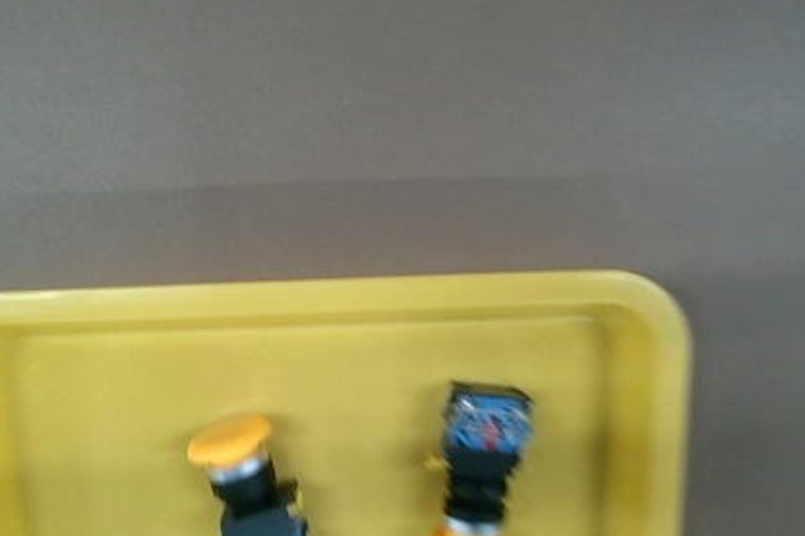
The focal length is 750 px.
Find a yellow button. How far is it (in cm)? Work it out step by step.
Location: (231, 440)
Endpoints: (189, 461), (267, 422)
Size in pixels = sqrt((267 - 189)**2 + (461 - 422)**2) = 87 px
Physical size ~ 3.8 cm
Distance from the camera = focal length * physical size / size in pixels = 750 * 3.8 / 87 = 32.8 cm
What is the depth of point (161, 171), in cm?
33.4
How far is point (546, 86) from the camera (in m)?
0.329
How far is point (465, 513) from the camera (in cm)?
33.5
